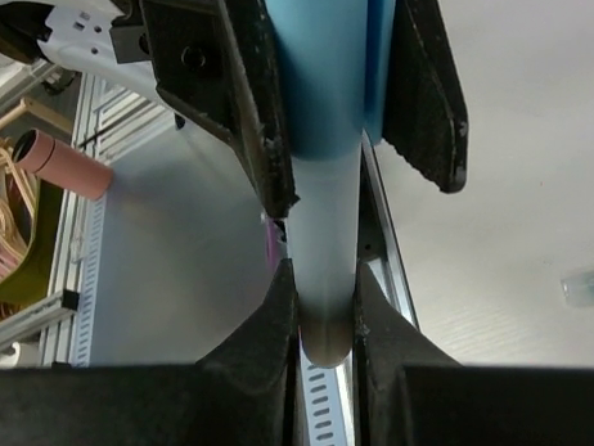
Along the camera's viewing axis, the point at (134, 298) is 713 mm out.
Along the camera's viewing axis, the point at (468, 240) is 460 mm out.
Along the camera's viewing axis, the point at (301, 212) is 102 mm out.
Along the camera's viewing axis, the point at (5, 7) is 390 mm out.
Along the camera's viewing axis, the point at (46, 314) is 773 mm out.
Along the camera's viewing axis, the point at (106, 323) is 728 mm out.
